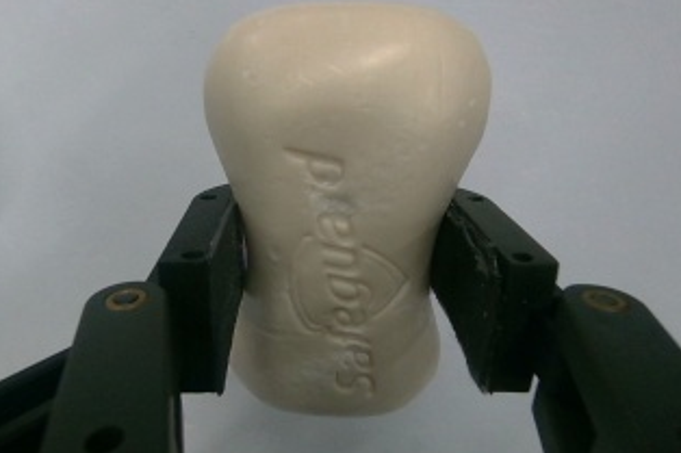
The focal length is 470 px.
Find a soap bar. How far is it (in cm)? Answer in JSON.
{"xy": [348, 83], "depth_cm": 7.8}
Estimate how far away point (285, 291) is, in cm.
9.6
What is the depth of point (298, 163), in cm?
8.5
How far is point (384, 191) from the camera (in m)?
0.086
